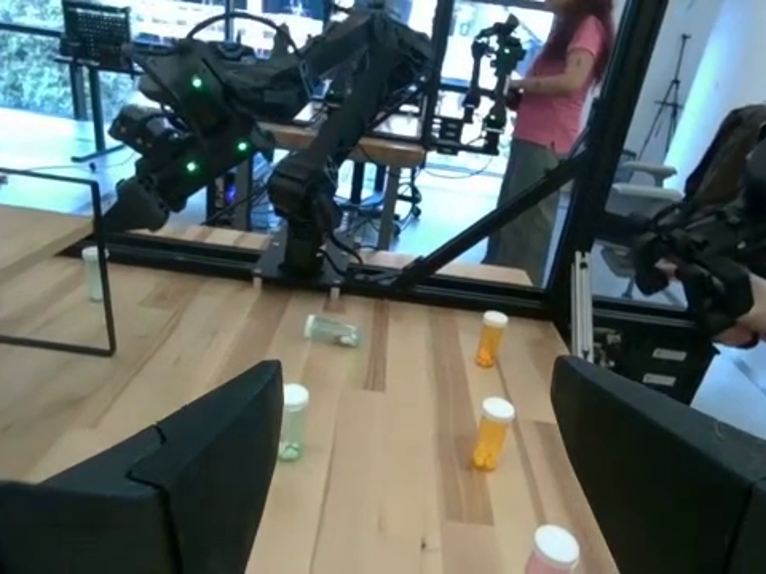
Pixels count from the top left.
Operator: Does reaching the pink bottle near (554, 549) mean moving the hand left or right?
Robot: right
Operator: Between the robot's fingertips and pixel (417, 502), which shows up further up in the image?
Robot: the robot's fingertips
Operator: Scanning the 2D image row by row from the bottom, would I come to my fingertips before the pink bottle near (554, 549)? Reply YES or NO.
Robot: NO
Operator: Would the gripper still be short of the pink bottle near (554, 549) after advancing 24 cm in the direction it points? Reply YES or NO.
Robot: NO
